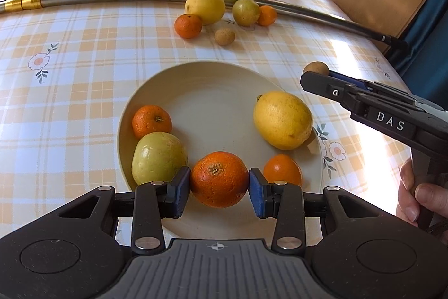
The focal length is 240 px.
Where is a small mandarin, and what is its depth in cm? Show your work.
Position in the image: (152, 121)
Opposite edges: (131, 124), (169, 116)
Span in pixels = sqrt((169 - 131)**2 + (124 - 116)**2) = 39 px
Real span ~ 3.4 cm
Distance from the camera = focal length * real span / span in pixels = 240 * 3.4 / 39 = 20.9 cm
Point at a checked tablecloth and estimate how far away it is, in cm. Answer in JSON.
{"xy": [46, 90], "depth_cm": 21.6}
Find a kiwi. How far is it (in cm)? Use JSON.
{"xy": [317, 67], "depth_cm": 20.9}
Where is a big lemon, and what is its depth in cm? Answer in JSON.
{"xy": [283, 119], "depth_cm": 21.3}
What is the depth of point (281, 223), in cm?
7.0
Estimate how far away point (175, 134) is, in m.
0.226
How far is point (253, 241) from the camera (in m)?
0.061
